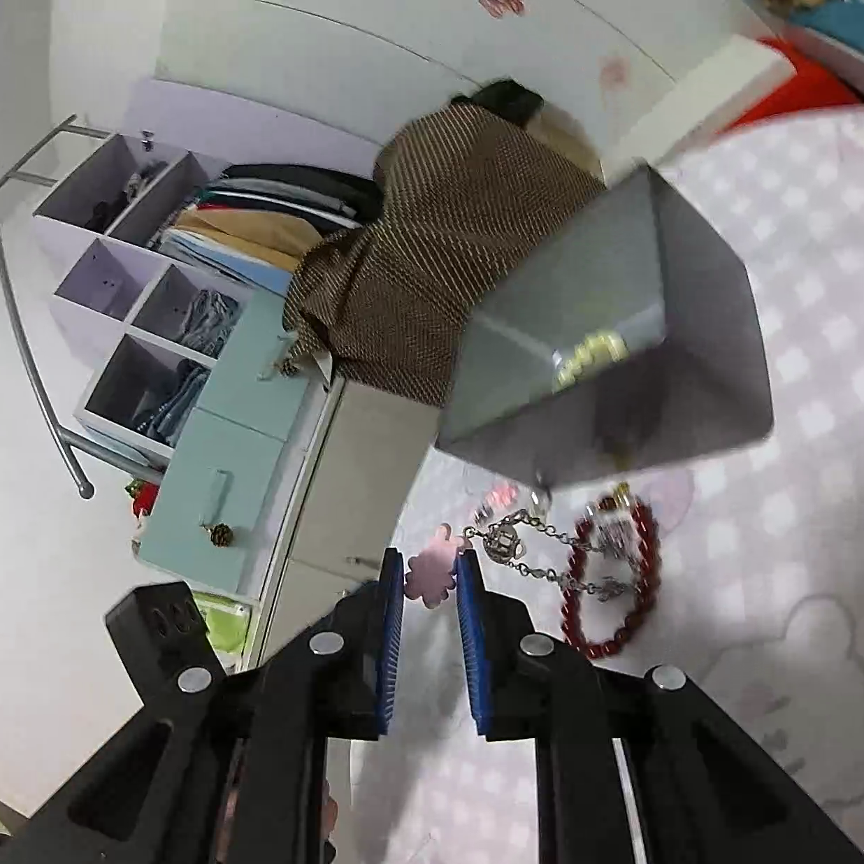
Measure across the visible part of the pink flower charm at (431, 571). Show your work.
True size ≈ 2.4 cm
Edge pixels: (418, 599), (452, 531)
Apparent size = √((452 − 418)² + (599 − 531)²) = 76 px
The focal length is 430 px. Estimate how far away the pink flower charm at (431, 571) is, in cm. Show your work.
Depth = focal length × true size / apparent size = 430 × 2.4 / 76 = 13.6 cm
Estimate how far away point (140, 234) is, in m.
1.03
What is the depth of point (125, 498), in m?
0.99
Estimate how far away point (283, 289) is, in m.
1.01
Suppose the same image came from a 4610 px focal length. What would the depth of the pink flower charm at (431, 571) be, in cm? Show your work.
Depth = focal length × true size / apparent size = 4610 × 2.4 / 76 = 145.6 cm
